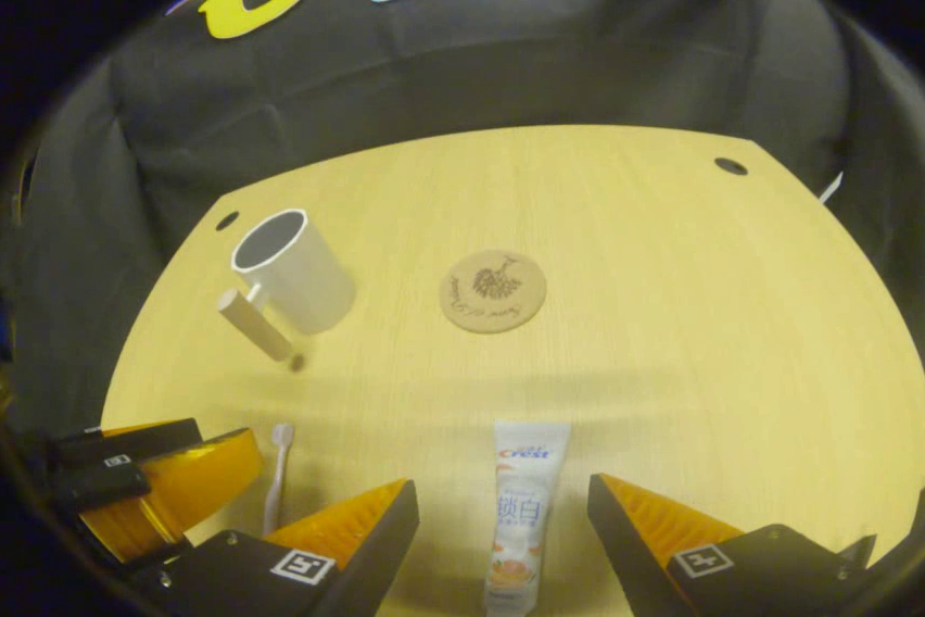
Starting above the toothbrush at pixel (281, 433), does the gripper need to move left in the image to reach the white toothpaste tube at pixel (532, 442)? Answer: no
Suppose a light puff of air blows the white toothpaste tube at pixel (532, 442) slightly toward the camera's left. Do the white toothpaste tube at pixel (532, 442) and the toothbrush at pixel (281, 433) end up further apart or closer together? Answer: closer together
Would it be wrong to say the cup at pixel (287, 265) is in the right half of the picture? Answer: yes
